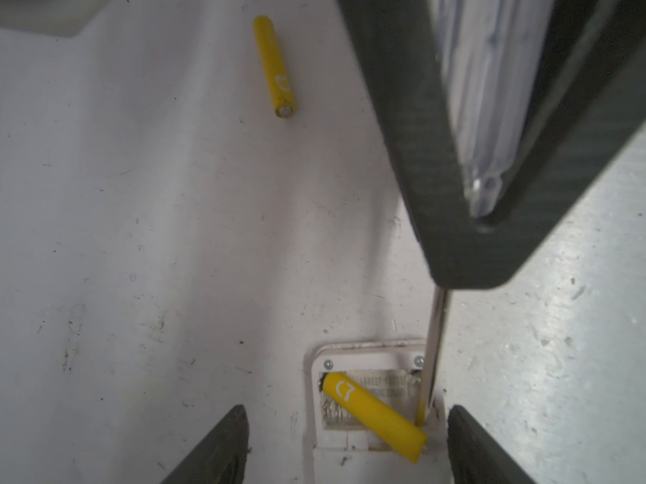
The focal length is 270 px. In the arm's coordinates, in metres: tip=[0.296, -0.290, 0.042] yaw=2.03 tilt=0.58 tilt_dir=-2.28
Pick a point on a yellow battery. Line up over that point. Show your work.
Yellow battery: at (384, 420)
Spot straight below the gripper: (352, 397)
Error right in the image ≈ 0.013 m
Error up in the image ≈ -0.008 m
Image right, in the arm's axes = (cos(yaw), sin(yaw)) = (cos(2.03), sin(2.03)) = (-0.443, 0.896)
Image up, in the arm's axes = (-sin(yaw), cos(yaw)) = (-0.896, -0.443)
Move = error right × image right + error up × image up = 0.013 × (-0.443, 0.896) + (-0.008) × (-0.896, -0.443) = (0.001, 0.015) m
New position = tip + move = (0.296, -0.290) + (0.001, 0.015) = (0.297, -0.275) m
Distance to move = √(0.001² + 0.015²) = 0.015 m
Lined up already (within 0.02 m)? 0.015 < 0.02, so yes
